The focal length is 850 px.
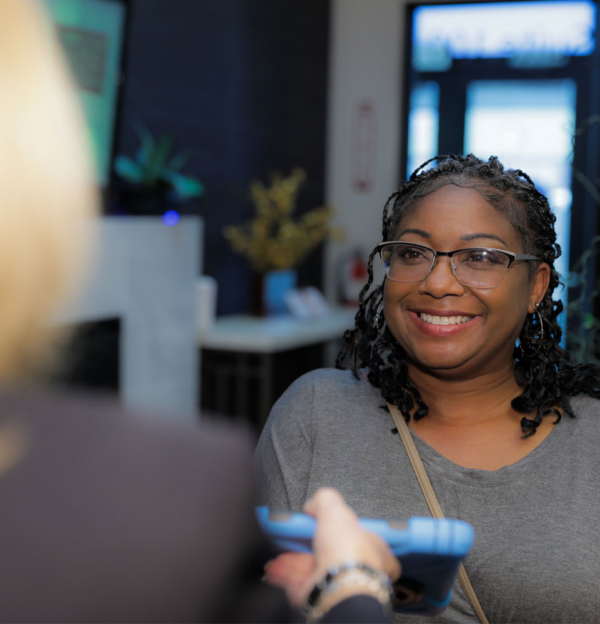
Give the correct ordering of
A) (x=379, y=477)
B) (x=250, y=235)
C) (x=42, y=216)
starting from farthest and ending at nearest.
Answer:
(x=250, y=235)
(x=379, y=477)
(x=42, y=216)

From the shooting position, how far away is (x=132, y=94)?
4.02 metres

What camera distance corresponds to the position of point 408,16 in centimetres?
595

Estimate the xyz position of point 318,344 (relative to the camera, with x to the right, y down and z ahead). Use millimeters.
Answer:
(115, 208, 5367)

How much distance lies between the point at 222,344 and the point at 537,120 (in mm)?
2856

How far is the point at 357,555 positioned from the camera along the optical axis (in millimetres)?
742

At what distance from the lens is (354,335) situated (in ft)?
5.68

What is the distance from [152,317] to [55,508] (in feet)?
11.1

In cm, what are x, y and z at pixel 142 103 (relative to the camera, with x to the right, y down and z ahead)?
(-76, -101, 410)

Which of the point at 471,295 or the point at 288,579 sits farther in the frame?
the point at 471,295

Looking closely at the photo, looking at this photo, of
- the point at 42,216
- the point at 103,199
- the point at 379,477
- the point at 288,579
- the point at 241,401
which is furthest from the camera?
the point at 241,401

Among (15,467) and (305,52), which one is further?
(305,52)

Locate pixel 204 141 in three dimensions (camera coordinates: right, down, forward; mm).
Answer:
(-523, -931, 4637)

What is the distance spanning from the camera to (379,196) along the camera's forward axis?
19.9 ft

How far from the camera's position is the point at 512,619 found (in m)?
1.32

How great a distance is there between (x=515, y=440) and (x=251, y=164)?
391cm

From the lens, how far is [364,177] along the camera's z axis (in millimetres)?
6105

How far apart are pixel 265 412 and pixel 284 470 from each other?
281cm

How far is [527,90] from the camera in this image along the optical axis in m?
5.71

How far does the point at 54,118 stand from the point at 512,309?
1.15 metres

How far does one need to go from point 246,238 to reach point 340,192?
1.29 m

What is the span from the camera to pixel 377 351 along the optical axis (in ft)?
5.49

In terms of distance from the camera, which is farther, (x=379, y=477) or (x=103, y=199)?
(x=103, y=199)
